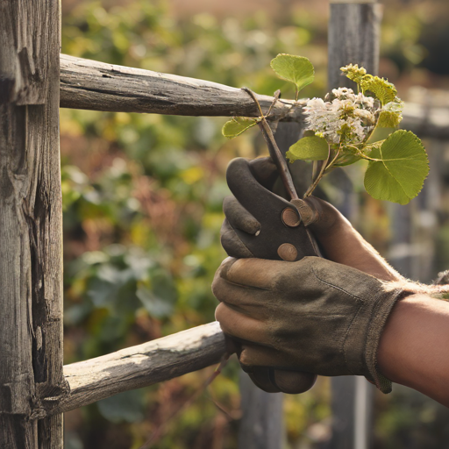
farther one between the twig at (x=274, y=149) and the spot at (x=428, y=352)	The twig at (x=274, y=149).
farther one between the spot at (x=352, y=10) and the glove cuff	The spot at (x=352, y=10).
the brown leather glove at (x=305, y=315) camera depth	52.0 centimetres.
